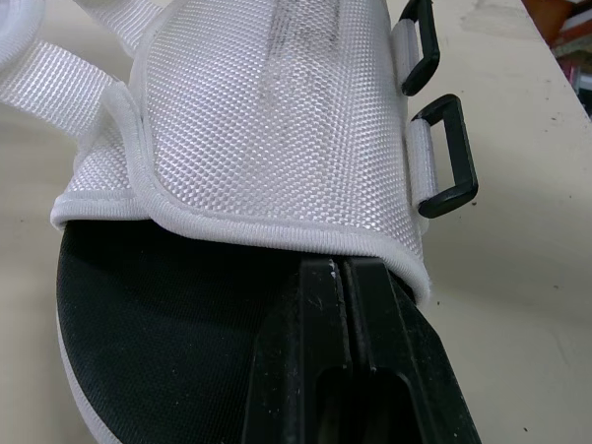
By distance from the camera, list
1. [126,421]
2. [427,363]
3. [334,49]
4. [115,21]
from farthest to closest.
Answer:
[115,21] → [334,49] → [126,421] → [427,363]

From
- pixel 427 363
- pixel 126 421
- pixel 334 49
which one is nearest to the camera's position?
pixel 427 363

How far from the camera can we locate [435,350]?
0.206 ft

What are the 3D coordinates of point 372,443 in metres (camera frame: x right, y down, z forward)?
(0.012, 0.036, 0.061)

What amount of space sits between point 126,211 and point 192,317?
3.3 centimetres

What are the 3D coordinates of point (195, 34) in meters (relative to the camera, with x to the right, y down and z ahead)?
(-0.032, -0.059, 0.121)

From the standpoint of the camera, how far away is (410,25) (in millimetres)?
138

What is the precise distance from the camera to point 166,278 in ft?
0.355

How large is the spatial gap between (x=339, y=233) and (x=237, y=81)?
53mm

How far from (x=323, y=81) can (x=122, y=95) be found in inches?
2.37

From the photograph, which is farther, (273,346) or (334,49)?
(334,49)

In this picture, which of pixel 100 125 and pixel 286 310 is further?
pixel 100 125

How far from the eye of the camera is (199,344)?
96 mm

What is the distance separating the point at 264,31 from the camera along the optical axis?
11.5cm

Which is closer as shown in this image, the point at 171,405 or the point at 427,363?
the point at 427,363

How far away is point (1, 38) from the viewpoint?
111 millimetres

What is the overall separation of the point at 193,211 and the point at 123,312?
0.121ft

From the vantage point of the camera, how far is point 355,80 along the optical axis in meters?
0.111

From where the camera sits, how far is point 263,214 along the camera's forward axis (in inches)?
3.43

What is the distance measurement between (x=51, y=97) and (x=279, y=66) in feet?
0.238

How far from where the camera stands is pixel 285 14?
0.388ft

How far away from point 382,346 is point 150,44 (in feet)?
0.393

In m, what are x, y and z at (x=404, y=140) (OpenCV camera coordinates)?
(0.035, -0.026, 0.122)
